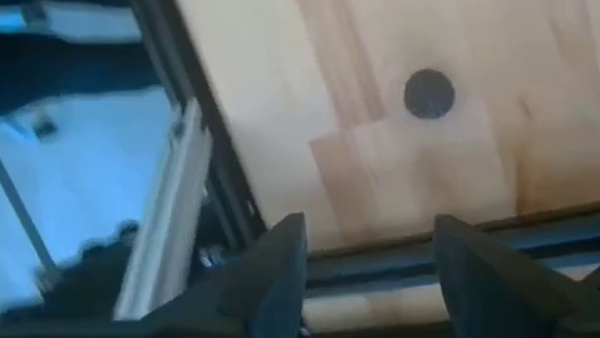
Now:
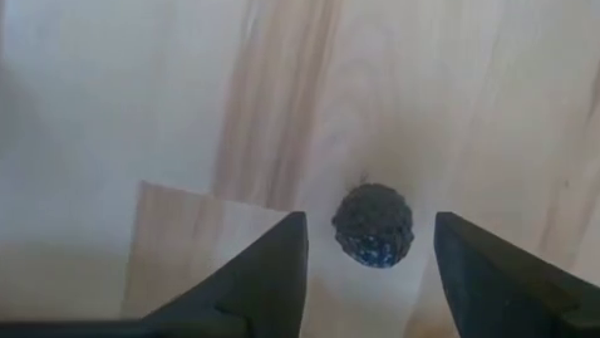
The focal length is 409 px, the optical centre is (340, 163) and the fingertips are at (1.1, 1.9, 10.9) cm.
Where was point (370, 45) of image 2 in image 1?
out of view
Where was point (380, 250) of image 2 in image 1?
[437, 108]
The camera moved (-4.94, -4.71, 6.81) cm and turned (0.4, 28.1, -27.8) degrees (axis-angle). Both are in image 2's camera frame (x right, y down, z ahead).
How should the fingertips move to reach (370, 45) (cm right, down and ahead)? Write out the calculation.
Same point in image 1: out of view, so can't triangulate
Estimated depth ≈ 11.6 cm
Right of the camera = (x − centre x) × depth / focal length = (370 − 340) × 11.6 / 409 = 0.9 cm
Down from the camera = (y − centre y) × depth / focal length = (45 − 163) × 11.6 / 409 = -3.3 cm
Offset = (right, down, depth) − fingertips = (0.9, -3.3, 11.6) − (1.1, 1.9, 10.9) = (-0.2, -5.2, 0.7) cm
Between the fingers? no
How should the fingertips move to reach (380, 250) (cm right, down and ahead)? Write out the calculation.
Same point in image 1: (437, 108)
Lens distortion: small
With the camera's turn undone = (437, 108) rotated by (-0.4, -28.1, 27.8) degrees = (254, 114)
Shift in y = 114 − 250 = -136 px
Pixels from centre = 114 − 163 = -49 px
Depth = (focal length × move down − pixels from centre × move ahead) / shift = (409 × (-4.71) − (-49) × 6.81) / (-136) = (-1926.39 − (-333.69)) / (-136) = -1592.7 / (-136) = 11.7 cm
Right of the camera = (x − centre x) × depth / focal length = (380 − 340) × 11.7 / 409 = 1.1 cm
Down from the camera = (y − centre y) × depth / focal length = (250 − 163) × 11.7 / 409 = 2.5 cm
Offset = (right, down, depth) − fingertips = (1.1, 2.5, 11.7) − (1.1, 1.9, 10.9) = (0.0, 0.6, 0.8) cm
Between the fingers? maybe
